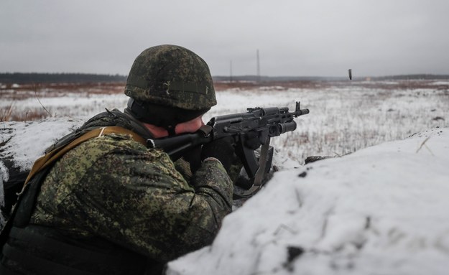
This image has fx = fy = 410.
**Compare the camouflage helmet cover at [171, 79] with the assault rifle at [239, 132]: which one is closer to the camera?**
The camouflage helmet cover

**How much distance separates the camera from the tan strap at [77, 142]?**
About 38.7 in

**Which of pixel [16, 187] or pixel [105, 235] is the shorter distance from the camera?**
Pixel [105, 235]

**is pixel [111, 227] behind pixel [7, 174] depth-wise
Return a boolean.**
False

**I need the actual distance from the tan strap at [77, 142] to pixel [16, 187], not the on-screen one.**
About 21.5 in

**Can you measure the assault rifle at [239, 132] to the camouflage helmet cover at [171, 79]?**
About 19.6 in

